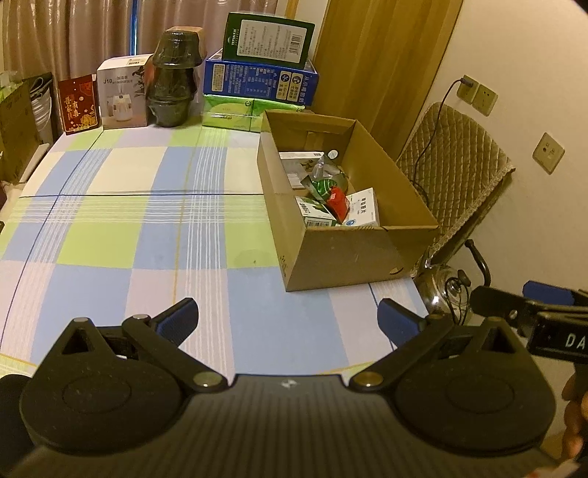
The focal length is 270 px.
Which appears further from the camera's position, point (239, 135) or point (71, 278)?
point (239, 135)

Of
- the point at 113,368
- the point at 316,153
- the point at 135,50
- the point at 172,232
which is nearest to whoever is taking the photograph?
the point at 113,368

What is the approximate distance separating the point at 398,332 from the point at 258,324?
0.854 feet

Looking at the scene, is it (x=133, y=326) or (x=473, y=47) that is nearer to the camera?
(x=133, y=326)

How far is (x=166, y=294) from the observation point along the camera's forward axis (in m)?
0.34

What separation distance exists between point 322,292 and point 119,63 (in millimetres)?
704

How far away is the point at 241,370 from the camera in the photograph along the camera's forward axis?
300 mm

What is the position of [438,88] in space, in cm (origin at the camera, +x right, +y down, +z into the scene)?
(57.7, -56.2, 83.5)

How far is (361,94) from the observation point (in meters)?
0.86

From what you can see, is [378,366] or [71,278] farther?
[71,278]

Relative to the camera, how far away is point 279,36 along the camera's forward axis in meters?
0.51

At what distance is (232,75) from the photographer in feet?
1.88

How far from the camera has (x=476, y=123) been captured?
0.67 m

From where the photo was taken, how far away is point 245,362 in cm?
30.7

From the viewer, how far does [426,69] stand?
80.7 centimetres

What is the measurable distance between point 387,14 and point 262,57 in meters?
0.49

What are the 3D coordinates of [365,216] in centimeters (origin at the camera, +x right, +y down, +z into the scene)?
(12.3, -2.9, 42.9)

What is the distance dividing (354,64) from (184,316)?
923mm

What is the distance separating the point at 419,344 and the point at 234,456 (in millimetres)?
62

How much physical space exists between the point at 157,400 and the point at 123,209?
18.73 inches

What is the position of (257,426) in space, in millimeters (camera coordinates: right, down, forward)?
(-6, 39, 45)

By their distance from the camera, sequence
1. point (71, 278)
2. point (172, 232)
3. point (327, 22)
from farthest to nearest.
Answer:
point (327, 22) → point (172, 232) → point (71, 278)

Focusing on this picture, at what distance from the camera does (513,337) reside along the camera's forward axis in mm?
64
